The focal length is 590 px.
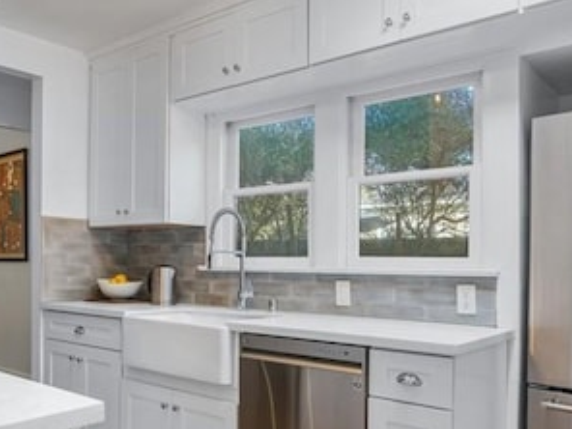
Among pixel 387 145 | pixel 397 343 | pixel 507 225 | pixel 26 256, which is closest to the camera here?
pixel 397 343

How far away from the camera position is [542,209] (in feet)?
7.53

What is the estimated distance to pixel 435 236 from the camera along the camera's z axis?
273 centimetres

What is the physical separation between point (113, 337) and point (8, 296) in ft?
9.40

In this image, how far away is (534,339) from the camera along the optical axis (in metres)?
2.27

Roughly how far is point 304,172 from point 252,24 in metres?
0.80

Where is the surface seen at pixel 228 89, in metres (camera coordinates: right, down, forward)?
(-0.30, -0.62, 3.06)

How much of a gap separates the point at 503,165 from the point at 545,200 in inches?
9.8

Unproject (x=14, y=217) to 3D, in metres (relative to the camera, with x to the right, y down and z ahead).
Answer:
(-2.51, 0.04, 5.29)

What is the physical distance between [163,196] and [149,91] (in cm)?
62

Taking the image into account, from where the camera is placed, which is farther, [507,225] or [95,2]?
[95,2]

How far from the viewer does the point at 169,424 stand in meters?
2.62

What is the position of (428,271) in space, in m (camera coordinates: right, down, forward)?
(0.62, 0.26, 2.59)

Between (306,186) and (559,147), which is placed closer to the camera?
(559,147)

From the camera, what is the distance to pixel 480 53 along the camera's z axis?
255 cm

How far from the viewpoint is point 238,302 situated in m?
3.25

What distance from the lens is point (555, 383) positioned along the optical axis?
2198mm

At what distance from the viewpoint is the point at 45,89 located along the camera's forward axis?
3.62m

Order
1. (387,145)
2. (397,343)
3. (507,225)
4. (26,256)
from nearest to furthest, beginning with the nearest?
1. (397,343)
2. (507,225)
3. (387,145)
4. (26,256)

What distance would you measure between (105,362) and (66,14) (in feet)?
6.21

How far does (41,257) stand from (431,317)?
2.36m

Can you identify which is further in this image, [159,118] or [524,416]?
[159,118]

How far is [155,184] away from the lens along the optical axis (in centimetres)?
339
